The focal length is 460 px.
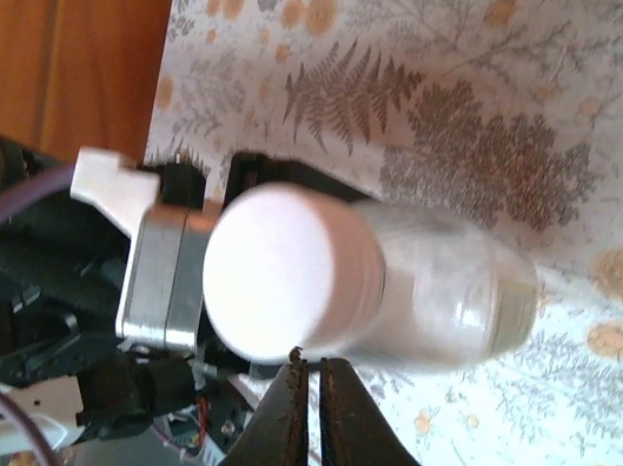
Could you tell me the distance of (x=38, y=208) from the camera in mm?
190

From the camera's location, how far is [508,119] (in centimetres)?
30.5

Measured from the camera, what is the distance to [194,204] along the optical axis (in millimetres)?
149

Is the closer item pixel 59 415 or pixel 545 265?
pixel 545 265

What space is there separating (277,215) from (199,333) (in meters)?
0.053

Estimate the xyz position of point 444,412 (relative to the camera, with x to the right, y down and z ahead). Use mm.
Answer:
(97, 131, 335)

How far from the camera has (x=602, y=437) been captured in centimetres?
26.7

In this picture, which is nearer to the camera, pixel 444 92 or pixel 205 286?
pixel 205 286

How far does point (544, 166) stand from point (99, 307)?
10.62 inches

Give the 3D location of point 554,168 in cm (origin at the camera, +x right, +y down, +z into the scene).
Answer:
(15.1, -4.0, 28.5)

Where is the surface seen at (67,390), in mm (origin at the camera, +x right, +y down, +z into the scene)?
(-232, 149, 430)

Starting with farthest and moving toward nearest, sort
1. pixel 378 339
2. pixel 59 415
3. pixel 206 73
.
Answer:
pixel 206 73
pixel 59 415
pixel 378 339

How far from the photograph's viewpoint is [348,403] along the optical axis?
71 mm

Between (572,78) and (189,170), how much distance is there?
0.249m

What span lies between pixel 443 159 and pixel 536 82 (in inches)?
3.05

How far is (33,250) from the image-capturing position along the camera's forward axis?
19.9cm

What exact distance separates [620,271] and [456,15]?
205 mm

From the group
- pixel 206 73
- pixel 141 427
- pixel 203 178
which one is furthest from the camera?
pixel 206 73

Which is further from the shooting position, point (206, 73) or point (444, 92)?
point (206, 73)

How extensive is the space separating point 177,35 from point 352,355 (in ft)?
1.949

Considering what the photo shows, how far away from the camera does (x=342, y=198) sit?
18.9 centimetres

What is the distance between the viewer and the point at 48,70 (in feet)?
1.973

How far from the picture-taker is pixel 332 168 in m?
0.412
